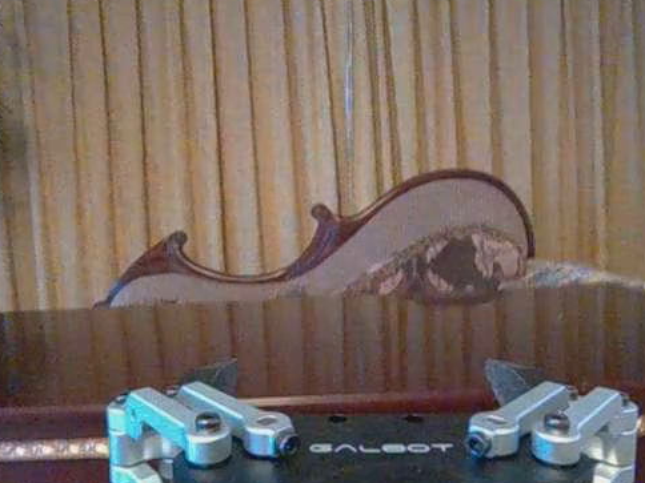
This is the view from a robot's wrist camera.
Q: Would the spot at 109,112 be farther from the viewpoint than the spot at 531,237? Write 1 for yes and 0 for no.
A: 1
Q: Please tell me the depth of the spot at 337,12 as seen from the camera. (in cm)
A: 249cm
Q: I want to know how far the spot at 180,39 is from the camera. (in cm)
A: 252cm
